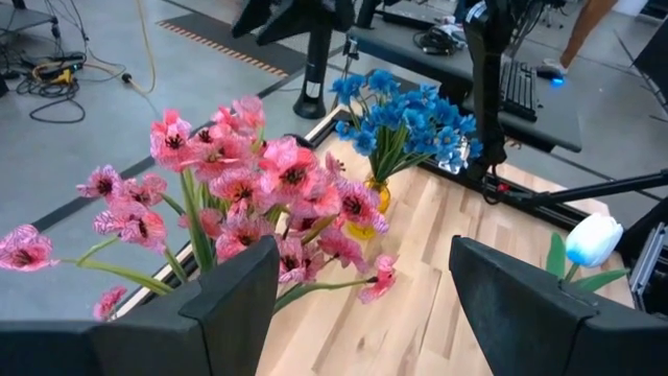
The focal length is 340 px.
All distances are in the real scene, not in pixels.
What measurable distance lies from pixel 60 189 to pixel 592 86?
5070 mm

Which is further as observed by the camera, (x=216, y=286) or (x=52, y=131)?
(x=52, y=131)

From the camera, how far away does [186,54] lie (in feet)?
9.141

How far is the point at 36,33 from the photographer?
252.7 cm

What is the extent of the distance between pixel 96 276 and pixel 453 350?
140.9 centimetres

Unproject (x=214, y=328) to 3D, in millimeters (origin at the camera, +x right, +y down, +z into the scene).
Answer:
(-23, 25, 62)

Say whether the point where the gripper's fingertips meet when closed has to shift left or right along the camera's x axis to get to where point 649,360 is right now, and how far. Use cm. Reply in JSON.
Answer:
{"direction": "right", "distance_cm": 3.3}

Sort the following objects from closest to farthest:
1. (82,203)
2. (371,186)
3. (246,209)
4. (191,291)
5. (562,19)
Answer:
1. (191,291)
2. (246,209)
3. (371,186)
4. (82,203)
5. (562,19)

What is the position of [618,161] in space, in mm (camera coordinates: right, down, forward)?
(2324, -245, 2757)

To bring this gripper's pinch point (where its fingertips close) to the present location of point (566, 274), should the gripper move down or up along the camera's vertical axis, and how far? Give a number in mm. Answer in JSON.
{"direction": "down", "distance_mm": 62}

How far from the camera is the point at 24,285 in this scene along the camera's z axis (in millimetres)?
1258

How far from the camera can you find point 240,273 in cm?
7.8

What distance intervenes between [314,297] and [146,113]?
6.888 feet

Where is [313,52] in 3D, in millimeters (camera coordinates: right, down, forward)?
(-152, -910, 2217)

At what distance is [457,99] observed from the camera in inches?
40.86

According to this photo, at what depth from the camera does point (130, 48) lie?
267.4cm

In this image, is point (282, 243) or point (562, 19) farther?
point (562, 19)

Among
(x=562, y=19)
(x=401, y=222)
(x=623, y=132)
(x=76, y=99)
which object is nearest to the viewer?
(x=401, y=222)

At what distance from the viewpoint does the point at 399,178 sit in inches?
31.27

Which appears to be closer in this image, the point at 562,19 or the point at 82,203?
the point at 82,203

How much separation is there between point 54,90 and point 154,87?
0.574m

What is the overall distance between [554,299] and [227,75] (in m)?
2.914

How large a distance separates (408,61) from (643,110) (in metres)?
4.151

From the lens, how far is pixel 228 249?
7.74 inches

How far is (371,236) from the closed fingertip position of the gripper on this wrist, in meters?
0.546

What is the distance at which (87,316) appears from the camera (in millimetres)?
1222

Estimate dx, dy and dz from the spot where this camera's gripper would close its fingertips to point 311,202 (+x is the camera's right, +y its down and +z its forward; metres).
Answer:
(-0.024, -0.013, 0.076)
